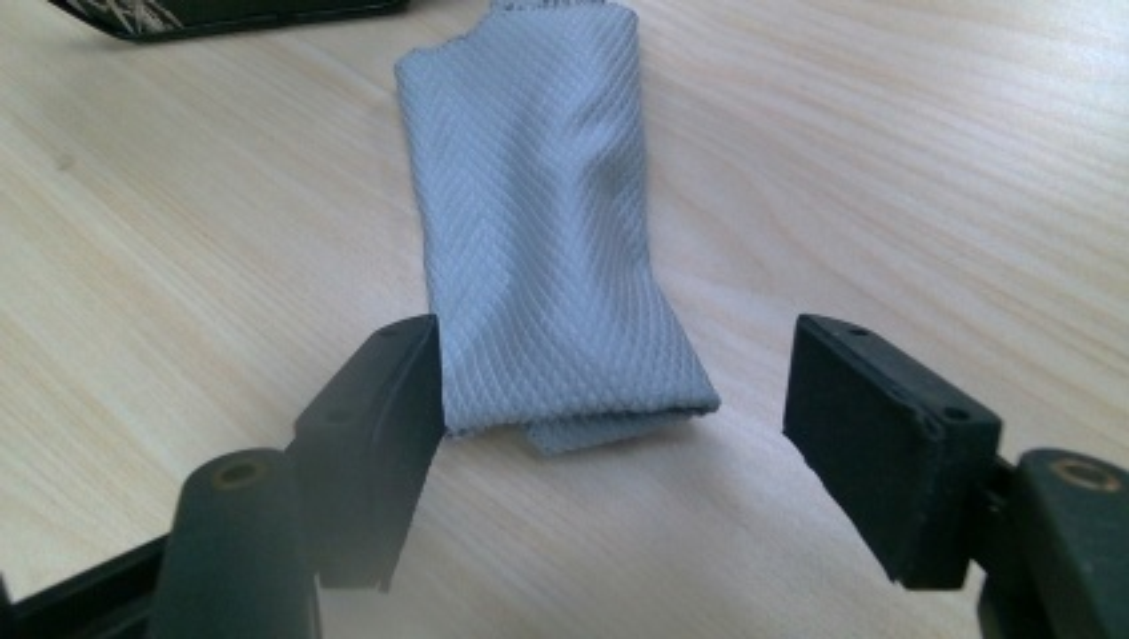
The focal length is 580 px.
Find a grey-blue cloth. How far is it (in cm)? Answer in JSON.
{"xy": [571, 360], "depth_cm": 12.3}
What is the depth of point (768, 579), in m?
0.133
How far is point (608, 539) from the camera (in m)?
0.138
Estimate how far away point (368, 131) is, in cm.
18.4
